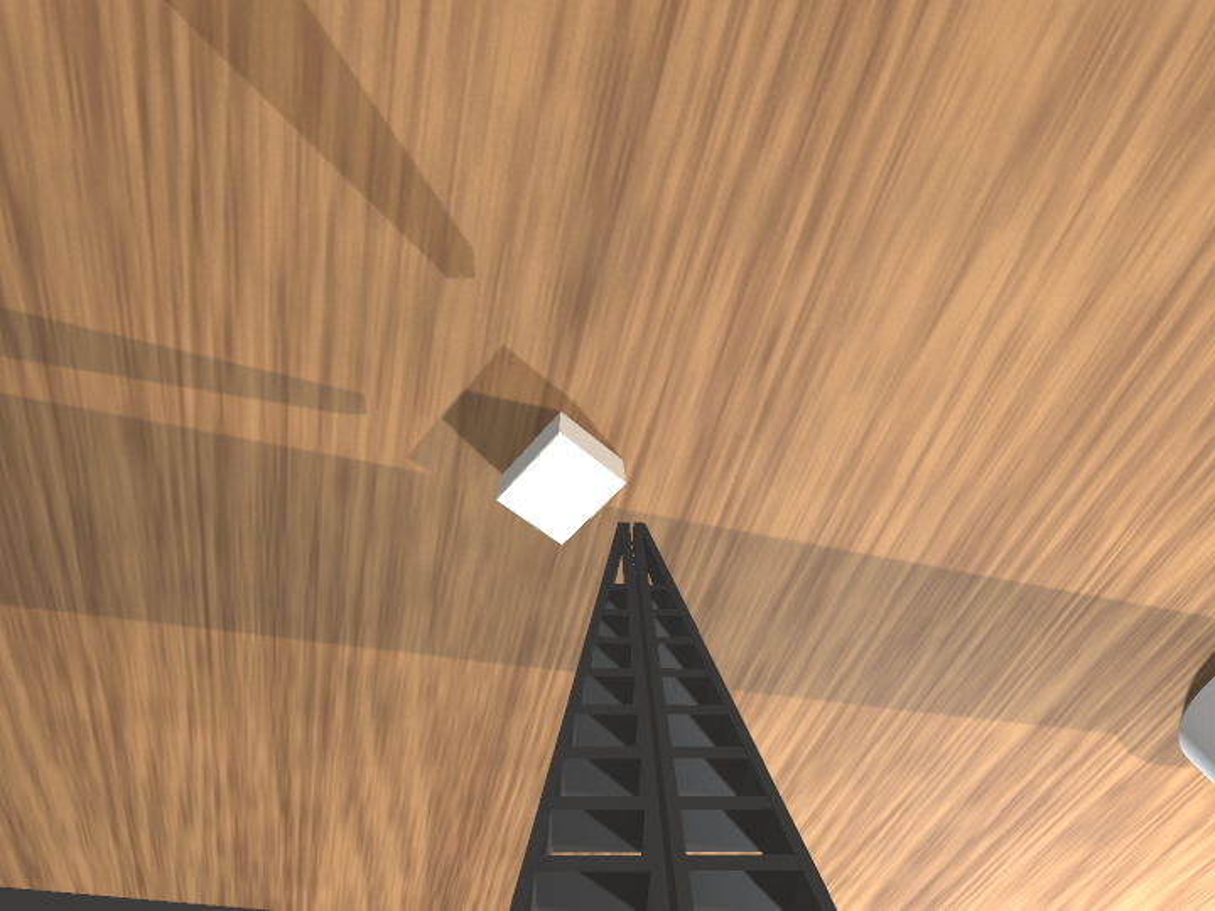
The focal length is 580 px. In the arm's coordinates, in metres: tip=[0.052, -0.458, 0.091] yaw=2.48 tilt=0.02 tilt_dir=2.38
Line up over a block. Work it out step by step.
Block: pixel (561, 479)
Spot straight below the gripper: (621, 457)
Gap right in the picture: about -0.017 m
Gap up in the picture: about 0.001 m
Picture right, in the arm's axes = (cos(yaw), sin(yaw)) = (cos(2.48), sin(2.48)) = (-0.789, 0.614)
Picture up, in the arm's axes = (-sin(yaw), cos(yaw)) = (-0.614, -0.789)
Move = gap right * picture right + gap up * picture up = -0.017 * (-0.789, 0.614) + 0.001 * (-0.614, -0.789) = (0.013, -0.011) m
Target = tip + move = (0.052, -0.458) + (0.013, -0.011) = (0.065, -0.469) m
Length of the move = sqrt(0.013^2 + (-0.011)^2) = 0.017 m
Lined up already (within 0.02 m)? 0.017 < 0.02, so yes
